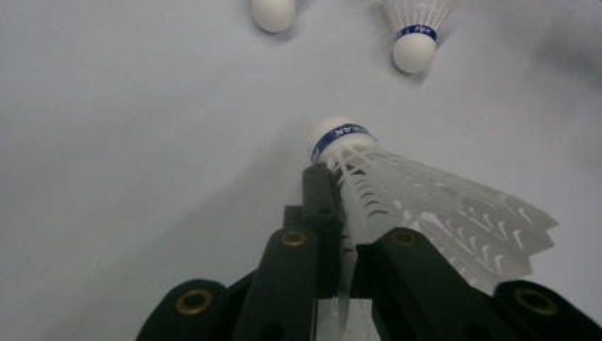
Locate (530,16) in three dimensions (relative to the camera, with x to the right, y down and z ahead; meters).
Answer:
(0.226, -0.151, 0.299)

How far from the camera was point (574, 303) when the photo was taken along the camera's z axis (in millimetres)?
145

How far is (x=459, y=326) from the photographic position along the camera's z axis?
4.8 cm

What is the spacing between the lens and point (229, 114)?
152 mm

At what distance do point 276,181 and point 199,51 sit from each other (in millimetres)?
88

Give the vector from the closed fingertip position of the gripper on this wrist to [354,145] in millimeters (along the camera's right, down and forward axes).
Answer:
(9, -16, 0)

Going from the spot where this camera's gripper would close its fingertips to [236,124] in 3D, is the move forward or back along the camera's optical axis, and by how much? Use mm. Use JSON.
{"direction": "forward", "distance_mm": 37}

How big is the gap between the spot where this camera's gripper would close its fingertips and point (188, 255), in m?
0.06

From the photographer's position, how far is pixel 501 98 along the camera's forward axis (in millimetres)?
217

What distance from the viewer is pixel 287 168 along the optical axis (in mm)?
144

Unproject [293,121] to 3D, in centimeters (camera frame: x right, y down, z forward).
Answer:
(-0.3, -2.5, 16.0)

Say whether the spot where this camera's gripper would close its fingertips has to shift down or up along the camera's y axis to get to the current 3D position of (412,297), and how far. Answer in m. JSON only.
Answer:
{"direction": "down", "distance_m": 0.016}

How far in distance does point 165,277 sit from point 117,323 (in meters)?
0.02

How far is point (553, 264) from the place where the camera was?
0.500 ft

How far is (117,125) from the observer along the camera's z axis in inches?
5.26

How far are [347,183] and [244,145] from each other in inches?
2.60

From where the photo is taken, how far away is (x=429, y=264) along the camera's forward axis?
0.208ft

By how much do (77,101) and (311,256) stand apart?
131 mm

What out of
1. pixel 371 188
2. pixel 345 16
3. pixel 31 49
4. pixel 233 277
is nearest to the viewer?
pixel 371 188

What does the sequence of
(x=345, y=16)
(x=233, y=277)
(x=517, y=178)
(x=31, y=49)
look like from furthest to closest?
(x=345, y=16)
(x=517, y=178)
(x=31, y=49)
(x=233, y=277)

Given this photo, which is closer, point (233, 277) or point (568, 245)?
point (233, 277)

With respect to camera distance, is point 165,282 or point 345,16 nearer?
point 165,282

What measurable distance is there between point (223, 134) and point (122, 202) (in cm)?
5.1

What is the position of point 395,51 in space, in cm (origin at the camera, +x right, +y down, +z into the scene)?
(6.1, -7.5, 19.4)

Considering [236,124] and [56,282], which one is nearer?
[56,282]

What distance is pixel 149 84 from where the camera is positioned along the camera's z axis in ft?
0.49

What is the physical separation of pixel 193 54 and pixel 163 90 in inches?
1.19
